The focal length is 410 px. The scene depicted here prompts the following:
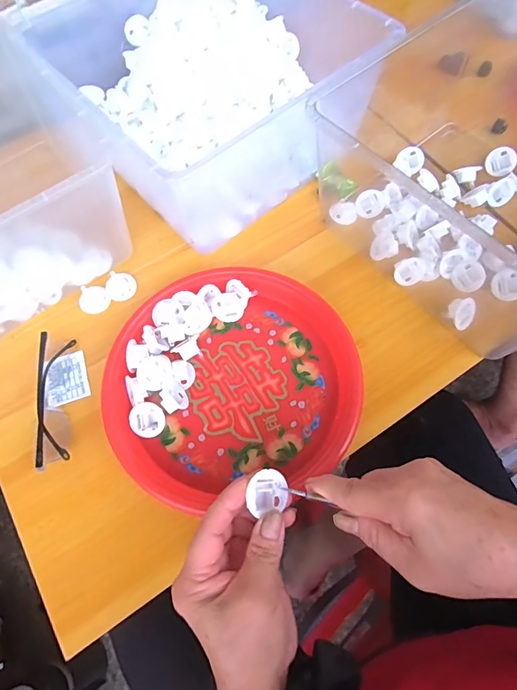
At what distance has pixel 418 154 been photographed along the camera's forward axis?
1.609 feet

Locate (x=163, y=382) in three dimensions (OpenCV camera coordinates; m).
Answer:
(-0.090, 0.036, 0.387)

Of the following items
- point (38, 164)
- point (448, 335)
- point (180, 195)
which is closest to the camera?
point (448, 335)

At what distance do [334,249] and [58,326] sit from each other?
0.313 meters

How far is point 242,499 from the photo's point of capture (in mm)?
275

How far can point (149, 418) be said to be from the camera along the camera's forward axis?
384mm

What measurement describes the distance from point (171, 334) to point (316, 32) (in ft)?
1.268

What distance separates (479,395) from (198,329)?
0.751 m

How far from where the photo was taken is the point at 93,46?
1.877 feet

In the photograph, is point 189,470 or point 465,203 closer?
point 189,470

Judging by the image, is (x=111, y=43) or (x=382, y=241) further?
(x=111, y=43)

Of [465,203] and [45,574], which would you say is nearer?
[45,574]

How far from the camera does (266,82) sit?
499 mm

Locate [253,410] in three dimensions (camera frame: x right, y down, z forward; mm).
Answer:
(-4, 63, 394)

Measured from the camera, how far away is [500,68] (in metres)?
0.569

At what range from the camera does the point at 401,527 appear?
0.236 metres

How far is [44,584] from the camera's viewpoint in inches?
13.48

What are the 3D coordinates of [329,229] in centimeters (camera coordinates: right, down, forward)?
(8.2, -13.4, 47.5)

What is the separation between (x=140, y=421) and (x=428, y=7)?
757mm

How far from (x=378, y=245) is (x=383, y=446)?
24.2 centimetres

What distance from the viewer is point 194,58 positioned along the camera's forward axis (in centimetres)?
47.0

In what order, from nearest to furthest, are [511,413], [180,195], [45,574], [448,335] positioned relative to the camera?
[45,574], [448,335], [180,195], [511,413]
